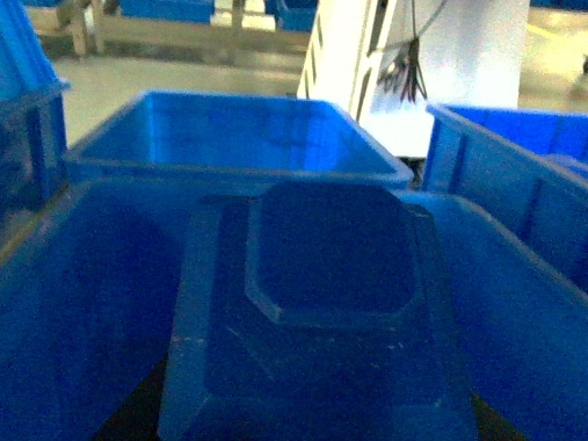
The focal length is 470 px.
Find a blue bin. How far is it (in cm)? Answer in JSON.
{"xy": [172, 135], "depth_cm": 77.5}
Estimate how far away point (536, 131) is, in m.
0.816
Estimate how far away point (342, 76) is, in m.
1.080
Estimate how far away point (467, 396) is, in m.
0.063
